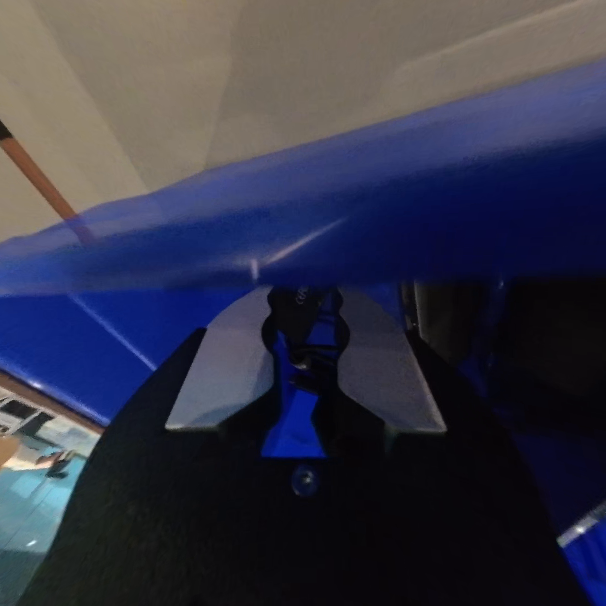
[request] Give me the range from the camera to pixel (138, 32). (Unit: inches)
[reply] 3.7 in
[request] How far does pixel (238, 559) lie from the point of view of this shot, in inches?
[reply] 1.6 in
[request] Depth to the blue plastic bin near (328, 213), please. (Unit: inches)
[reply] 1.1 in
